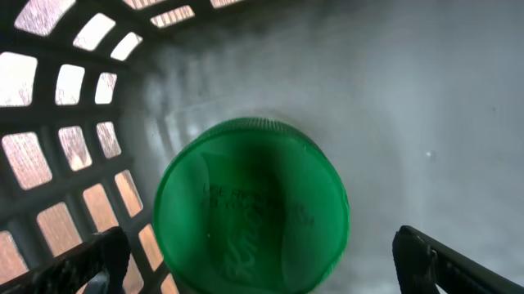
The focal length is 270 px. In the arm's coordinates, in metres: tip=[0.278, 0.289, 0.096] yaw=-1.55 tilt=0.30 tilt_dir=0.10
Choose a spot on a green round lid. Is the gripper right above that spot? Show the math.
Green round lid: at (251, 211)
Going straight down, the gripper lands at: (259, 241)
Gap right in the image ≈ -0.003 m
Gap up in the image ≈ 0.014 m
Image right, in the arm's axes = (cos(yaw), sin(yaw)) = (cos(-1.55), sin(-1.55)) = (0.021, -1.000)
Image up, in the arm's axes = (-sin(yaw), cos(yaw)) = (1.000, 0.021)
Move = gap right × image right + gap up × image up = -0.003 × (0.021, -1.000) + 0.014 × (1.000, 0.021) = (0.014, 0.003) m
Goal = tip + move = (0.278, 0.289) + (0.014, 0.003) = (0.292, 0.292) m
Distance to move = √(0.014² + 0.003²) = 0.014 m
Lined up (within 0.02 m)? 0.014 < 0.02, so yes
